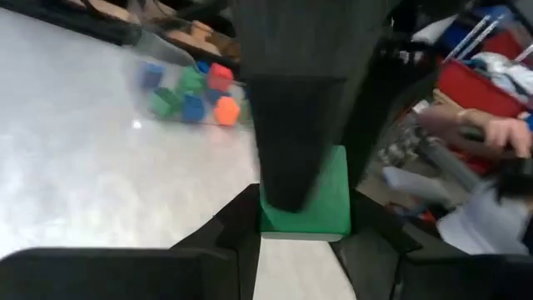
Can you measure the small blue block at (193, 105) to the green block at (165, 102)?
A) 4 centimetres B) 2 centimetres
A
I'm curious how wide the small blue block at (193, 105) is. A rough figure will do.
3 centimetres
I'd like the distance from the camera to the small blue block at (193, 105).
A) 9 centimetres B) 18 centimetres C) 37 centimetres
C
